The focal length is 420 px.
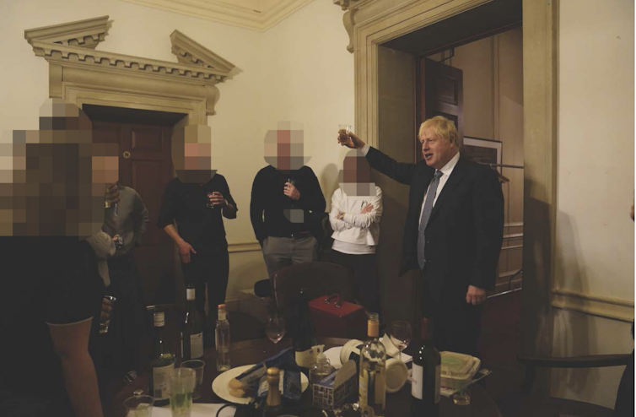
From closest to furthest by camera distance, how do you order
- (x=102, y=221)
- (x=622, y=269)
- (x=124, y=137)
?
(x=102, y=221) → (x=622, y=269) → (x=124, y=137)

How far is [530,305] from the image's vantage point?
92.0 inches

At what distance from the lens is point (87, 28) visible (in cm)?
376

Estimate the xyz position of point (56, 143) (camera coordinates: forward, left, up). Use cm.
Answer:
(100, 62, 15)

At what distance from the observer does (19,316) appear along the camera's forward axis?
103cm

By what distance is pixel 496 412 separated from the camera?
46.5 inches

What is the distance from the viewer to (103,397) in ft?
5.62

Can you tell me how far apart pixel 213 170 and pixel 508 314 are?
10.7 ft

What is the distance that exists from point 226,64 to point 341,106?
4.87ft

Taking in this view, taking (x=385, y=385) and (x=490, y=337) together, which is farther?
(x=490, y=337)

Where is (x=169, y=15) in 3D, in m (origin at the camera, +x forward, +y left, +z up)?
(4.25, 1.49, 1.94)

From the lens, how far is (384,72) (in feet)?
11.0

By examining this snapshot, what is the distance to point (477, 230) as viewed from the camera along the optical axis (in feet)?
7.06

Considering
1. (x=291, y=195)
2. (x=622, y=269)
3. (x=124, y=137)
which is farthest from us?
(x=124, y=137)

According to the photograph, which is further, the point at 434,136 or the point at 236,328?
the point at 236,328

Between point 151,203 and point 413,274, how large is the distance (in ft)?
9.28

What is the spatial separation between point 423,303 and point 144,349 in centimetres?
202

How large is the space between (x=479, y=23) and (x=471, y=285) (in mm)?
1827

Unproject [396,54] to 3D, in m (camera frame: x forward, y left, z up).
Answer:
(3.42, -0.63, 1.25)

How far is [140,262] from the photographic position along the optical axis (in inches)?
176

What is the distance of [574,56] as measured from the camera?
2.17 metres

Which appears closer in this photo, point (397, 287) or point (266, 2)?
point (397, 287)

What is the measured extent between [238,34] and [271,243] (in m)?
2.64
